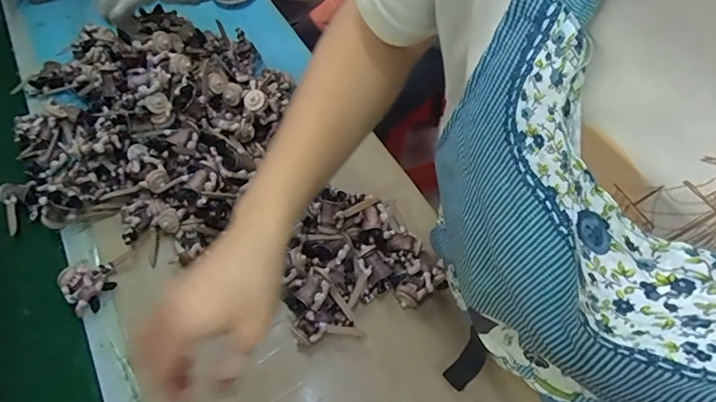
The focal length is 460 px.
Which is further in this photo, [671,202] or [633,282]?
[671,202]

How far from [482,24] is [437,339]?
15.09 inches

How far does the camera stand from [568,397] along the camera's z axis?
0.320 meters

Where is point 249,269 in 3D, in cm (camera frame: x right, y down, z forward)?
(-7.4, 4.8, 31.6)

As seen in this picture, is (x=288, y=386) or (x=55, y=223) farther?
(x=55, y=223)

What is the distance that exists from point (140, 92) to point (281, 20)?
0.369 metres

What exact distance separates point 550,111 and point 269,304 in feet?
0.709

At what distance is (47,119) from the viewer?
2.065ft

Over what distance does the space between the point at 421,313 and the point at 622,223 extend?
0.418 meters

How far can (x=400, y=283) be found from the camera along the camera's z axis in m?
0.543

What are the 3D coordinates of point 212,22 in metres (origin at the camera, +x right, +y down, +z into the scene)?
(-0.251, -0.309, 0.792)

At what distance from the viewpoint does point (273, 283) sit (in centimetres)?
32.0

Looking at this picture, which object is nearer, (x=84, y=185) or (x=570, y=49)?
(x=570, y=49)

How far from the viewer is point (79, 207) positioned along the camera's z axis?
581 mm

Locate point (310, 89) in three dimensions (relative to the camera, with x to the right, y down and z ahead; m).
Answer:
(-0.038, -0.088, 0.359)

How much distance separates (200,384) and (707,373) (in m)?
0.299

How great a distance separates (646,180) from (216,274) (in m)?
0.253

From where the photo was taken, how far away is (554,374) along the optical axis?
0.320 meters

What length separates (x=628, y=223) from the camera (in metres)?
0.146

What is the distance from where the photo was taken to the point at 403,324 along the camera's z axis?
0.540m

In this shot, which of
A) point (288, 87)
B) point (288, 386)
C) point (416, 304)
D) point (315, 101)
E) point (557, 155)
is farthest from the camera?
point (288, 87)

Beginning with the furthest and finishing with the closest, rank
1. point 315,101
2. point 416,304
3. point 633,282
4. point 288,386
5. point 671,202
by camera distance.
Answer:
1. point 416,304
2. point 288,386
3. point 315,101
4. point 671,202
5. point 633,282

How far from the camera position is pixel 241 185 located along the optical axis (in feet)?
1.789
